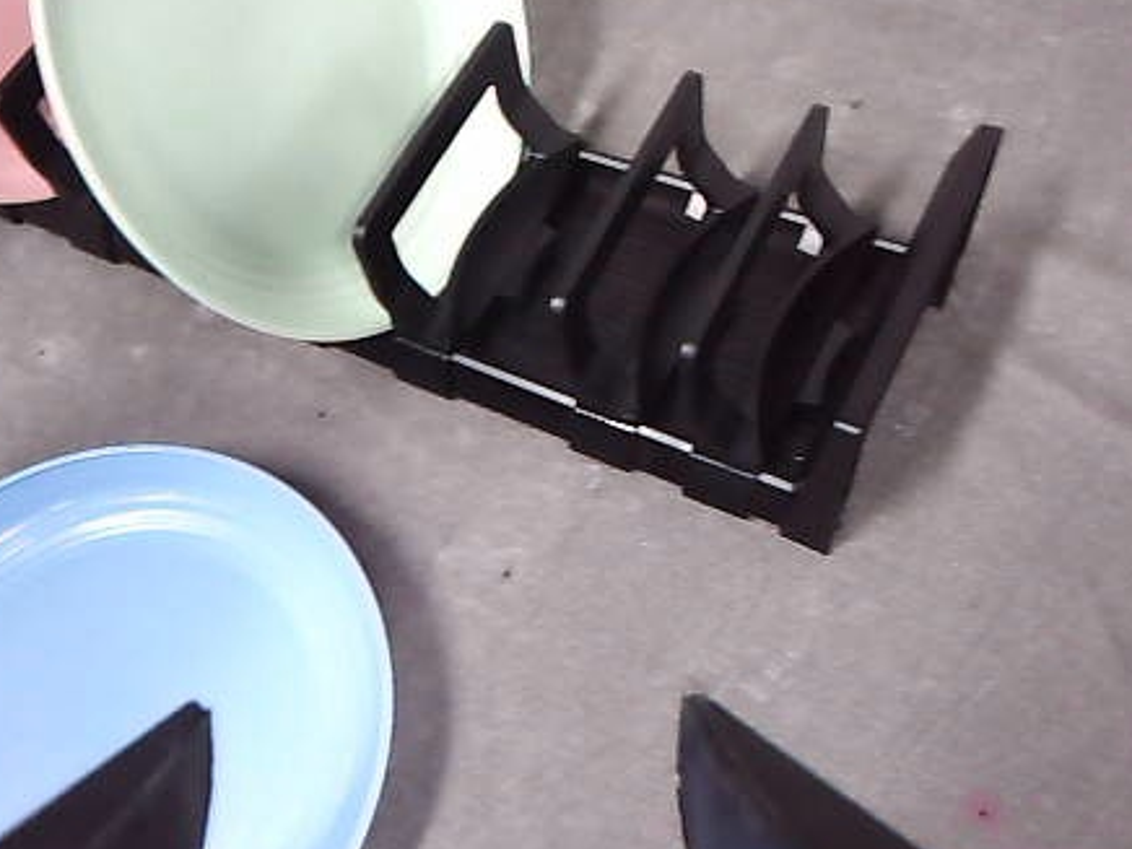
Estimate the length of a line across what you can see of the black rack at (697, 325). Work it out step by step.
True span ≈ 17.2 cm
Edge pixels: (415, 135), (909, 339)
Apparent span = √((909 - 415)² + (339 - 135)²) = 534 px
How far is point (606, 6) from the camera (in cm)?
51.6
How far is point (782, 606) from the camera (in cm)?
37.7
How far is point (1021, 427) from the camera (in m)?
0.39
